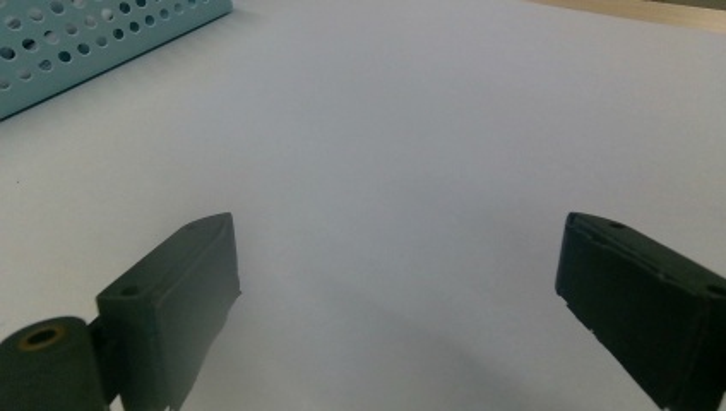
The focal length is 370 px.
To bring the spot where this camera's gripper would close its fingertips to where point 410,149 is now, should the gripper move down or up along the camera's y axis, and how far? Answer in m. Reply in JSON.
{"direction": "up", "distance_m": 0.038}

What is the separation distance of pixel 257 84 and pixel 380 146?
12.2cm

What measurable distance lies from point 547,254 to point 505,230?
0.020 metres

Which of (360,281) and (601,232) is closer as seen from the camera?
(601,232)

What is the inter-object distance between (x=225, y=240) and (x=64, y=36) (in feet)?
1.002

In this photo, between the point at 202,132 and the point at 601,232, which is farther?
the point at 202,132

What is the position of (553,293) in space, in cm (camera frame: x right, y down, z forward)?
(7.7, 3.6, 14.8)

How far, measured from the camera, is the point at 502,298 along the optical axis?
149 millimetres

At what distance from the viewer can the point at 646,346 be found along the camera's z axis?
0.069 metres

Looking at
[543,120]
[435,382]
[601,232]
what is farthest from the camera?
[543,120]

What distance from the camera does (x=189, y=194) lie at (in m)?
0.205

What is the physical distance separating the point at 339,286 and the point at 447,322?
0.046 metres

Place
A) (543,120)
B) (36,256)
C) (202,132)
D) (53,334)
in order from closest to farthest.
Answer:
(53,334) < (36,256) < (543,120) < (202,132)

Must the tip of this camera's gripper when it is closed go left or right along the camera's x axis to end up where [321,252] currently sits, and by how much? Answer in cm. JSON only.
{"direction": "left", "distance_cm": 2.8}

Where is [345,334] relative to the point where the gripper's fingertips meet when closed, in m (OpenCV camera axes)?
(-0.016, 0.044, 0.032)

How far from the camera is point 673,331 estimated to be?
6.2cm

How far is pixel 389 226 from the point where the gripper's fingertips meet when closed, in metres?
0.066

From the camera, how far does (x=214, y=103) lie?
26.6cm

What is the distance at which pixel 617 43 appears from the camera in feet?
0.892

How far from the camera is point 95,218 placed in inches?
7.82

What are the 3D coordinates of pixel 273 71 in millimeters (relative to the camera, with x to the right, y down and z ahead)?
(-70, -104, 290)

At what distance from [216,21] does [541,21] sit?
302 mm

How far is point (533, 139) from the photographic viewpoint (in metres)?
0.211

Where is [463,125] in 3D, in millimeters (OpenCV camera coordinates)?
(61, -48, 224)

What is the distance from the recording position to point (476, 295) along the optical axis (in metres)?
0.151

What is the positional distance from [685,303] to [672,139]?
0.622ft

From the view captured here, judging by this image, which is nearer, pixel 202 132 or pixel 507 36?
pixel 202 132
